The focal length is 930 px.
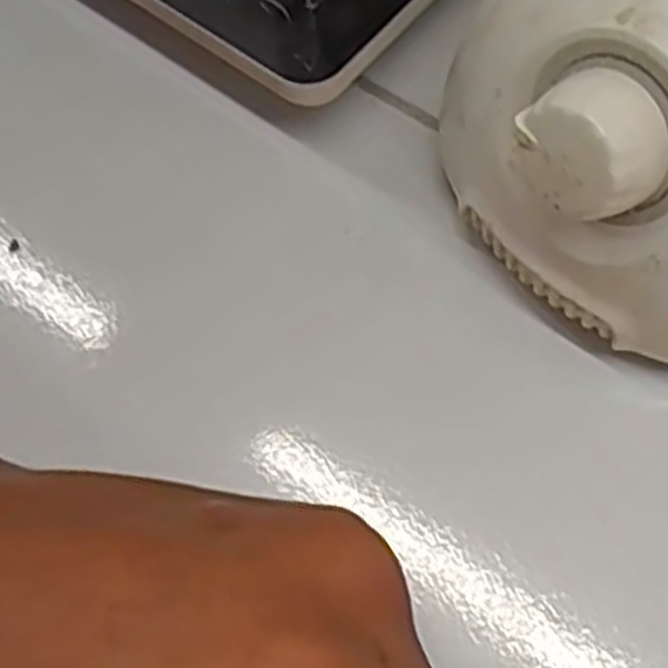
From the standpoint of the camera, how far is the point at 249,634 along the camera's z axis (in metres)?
0.128

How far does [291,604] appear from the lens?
131 mm

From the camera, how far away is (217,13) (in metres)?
0.219

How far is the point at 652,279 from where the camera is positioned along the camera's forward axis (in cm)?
18.3

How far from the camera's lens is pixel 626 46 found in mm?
167

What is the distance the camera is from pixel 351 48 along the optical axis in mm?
221

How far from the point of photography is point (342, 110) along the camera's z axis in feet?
0.806

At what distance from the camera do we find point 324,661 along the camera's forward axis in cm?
12.5
